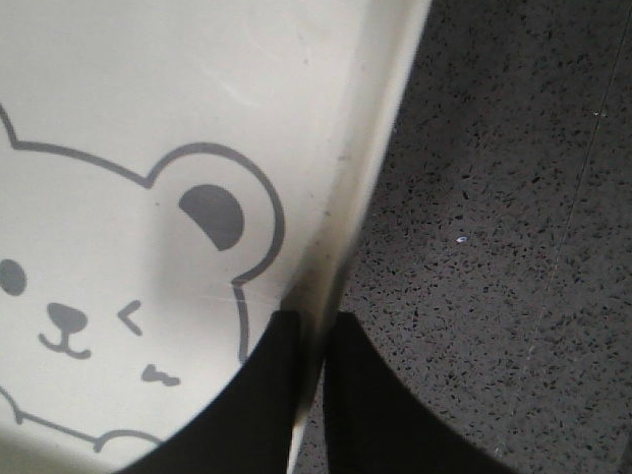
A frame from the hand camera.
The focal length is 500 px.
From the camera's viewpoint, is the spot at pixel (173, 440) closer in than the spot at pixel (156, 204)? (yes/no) yes
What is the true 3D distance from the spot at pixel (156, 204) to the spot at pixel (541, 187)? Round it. 17 centimeters
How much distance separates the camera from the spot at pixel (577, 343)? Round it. 23 centimeters
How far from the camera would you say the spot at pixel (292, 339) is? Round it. 10 centimeters
